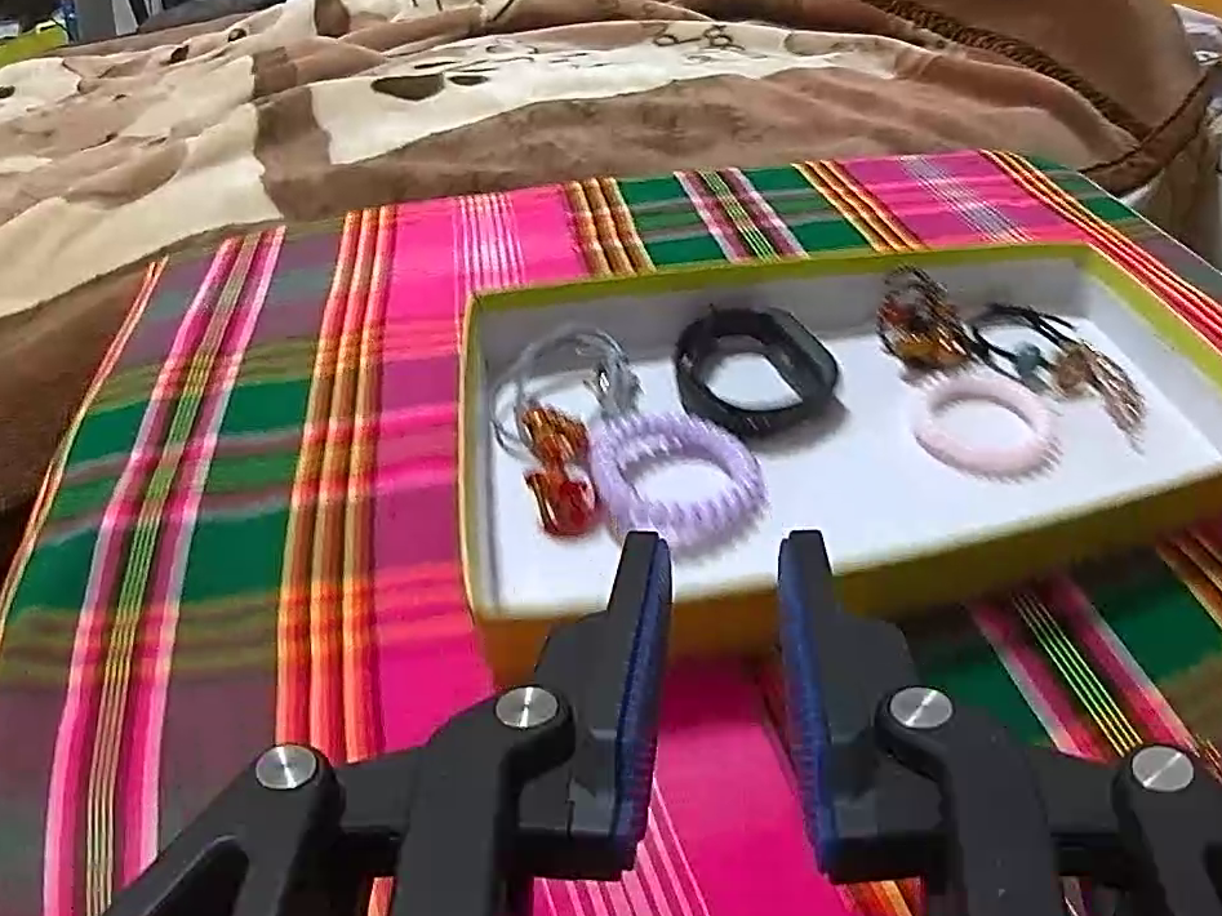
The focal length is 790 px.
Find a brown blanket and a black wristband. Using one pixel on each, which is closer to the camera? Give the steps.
Brown blanket: at (701, 84), depth ~ 80.4 cm
Black wristband: at (773, 334), depth ~ 30.7 cm
Compare the depths: 30.7 < 80.4
Closer to the camera: black wristband
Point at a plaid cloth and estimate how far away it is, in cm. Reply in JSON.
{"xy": [241, 555], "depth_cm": 21.3}
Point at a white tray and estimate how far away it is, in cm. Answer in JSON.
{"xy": [872, 480], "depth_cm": 26.1}
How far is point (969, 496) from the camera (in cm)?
25.5
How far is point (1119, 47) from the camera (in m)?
0.834
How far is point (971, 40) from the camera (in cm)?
94.8
